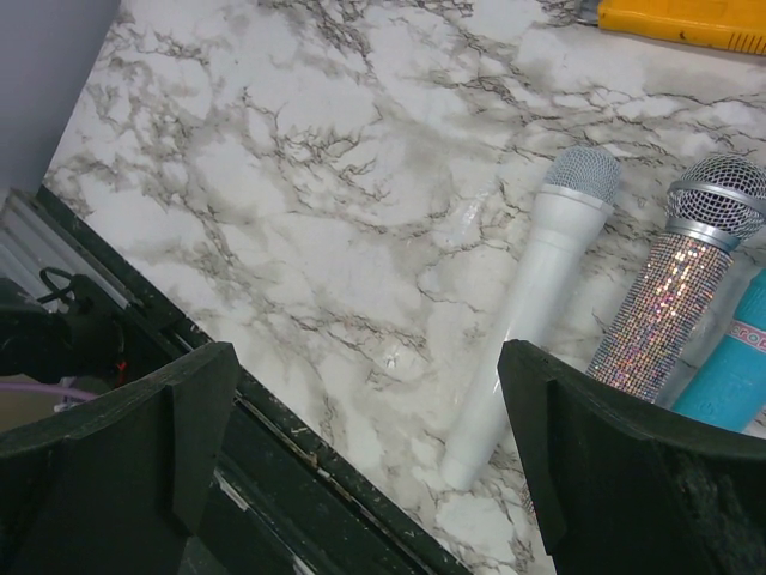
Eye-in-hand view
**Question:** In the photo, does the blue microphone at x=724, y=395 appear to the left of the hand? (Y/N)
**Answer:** N.

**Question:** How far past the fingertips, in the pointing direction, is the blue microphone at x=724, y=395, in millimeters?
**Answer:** 33

